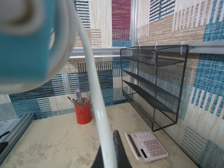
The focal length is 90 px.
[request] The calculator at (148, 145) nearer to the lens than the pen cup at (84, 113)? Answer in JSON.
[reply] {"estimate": true}
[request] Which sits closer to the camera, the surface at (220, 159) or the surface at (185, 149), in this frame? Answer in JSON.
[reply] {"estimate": "surface at (220, 159)"}
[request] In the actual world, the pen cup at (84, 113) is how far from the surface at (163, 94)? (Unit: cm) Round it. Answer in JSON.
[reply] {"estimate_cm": 43}
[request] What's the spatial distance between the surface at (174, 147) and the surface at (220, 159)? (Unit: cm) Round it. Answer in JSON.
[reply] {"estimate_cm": 14}
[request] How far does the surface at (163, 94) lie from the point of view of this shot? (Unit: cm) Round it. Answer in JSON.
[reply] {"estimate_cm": 48}
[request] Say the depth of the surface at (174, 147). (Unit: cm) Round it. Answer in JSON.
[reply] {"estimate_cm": 41}
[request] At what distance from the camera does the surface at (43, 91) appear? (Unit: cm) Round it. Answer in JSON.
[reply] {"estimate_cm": 63}
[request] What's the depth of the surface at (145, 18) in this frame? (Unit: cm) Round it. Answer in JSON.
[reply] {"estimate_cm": 54}
